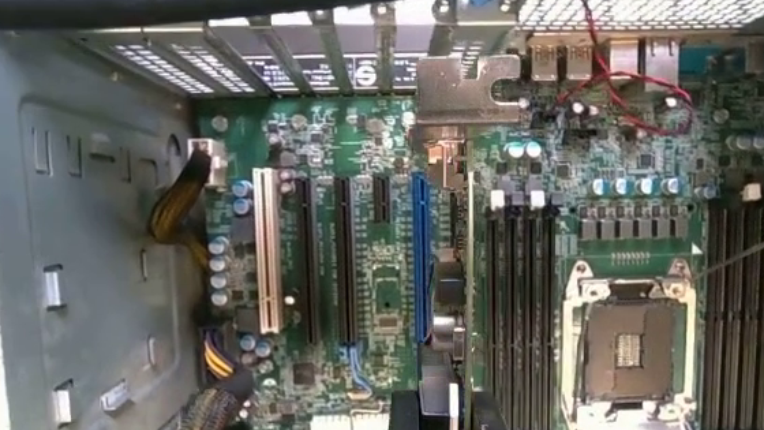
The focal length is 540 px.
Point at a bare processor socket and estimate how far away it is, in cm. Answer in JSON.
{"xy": [628, 351], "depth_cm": 30.0}
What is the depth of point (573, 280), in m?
0.29
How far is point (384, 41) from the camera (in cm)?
19.6
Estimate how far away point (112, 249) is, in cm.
20.6
